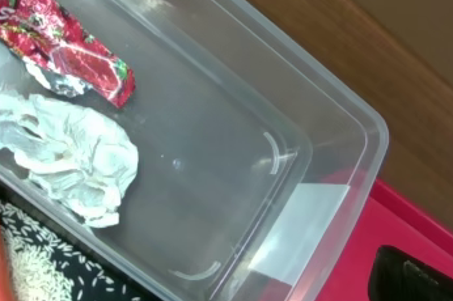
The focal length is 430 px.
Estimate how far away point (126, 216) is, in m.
0.341
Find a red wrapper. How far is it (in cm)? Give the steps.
Position in the image: (22, 13)
Edges: (41, 66), (79, 23)
Size in pixels = sqrt((79 - 41)^2 + (66 - 23)^2) = 57 px
Actual size: about 4.8 cm
Distance = focal length * actual size / size in pixels = 430 * 4.8 / 57 = 36.2 cm
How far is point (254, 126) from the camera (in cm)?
38.5
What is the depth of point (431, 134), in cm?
43.9
